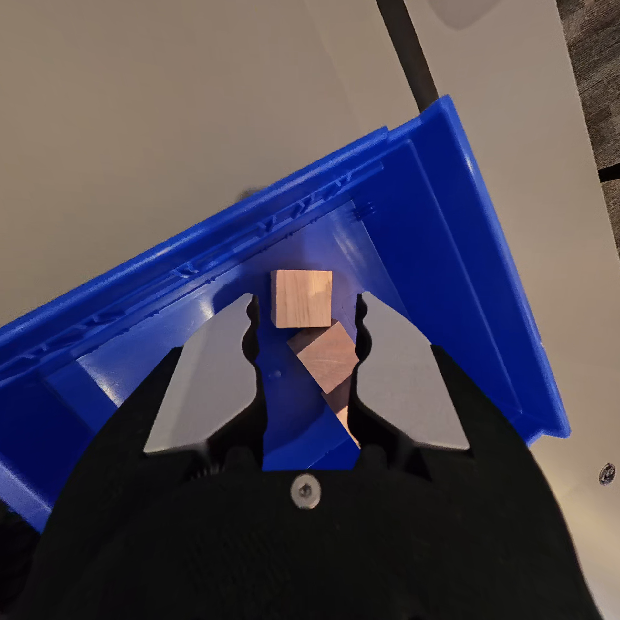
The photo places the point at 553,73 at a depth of 25.0 centimeters.
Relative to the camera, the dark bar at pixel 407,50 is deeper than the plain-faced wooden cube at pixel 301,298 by 3.8 centimeters.
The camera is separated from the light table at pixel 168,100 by 17.8 centimeters.
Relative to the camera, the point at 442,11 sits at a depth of 21.6 centimeters.
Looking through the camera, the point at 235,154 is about 19.2 centimeters away.
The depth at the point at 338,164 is 11.3 centimeters.
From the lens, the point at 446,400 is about 7.3 centimeters away.
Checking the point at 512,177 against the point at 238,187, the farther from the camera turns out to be the point at 512,177.
